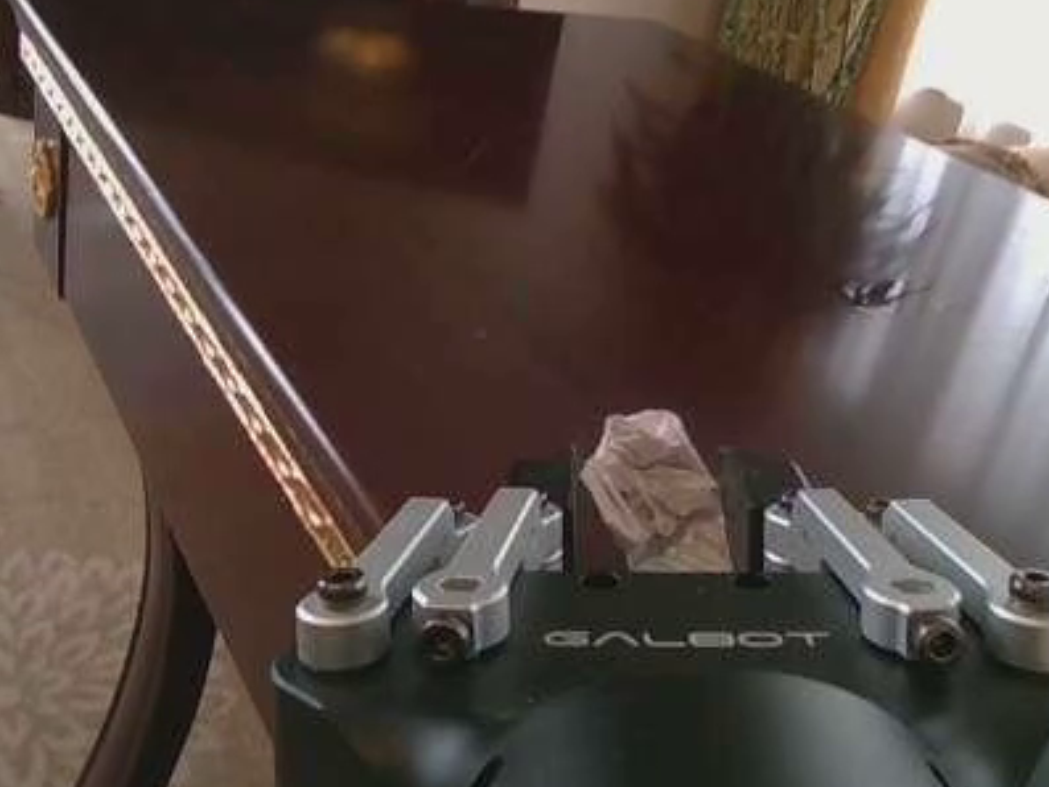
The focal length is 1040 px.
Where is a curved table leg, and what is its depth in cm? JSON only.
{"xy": [128, 767], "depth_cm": 67.8}
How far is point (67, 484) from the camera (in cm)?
132.6
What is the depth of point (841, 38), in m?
2.109
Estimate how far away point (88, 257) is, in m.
0.488
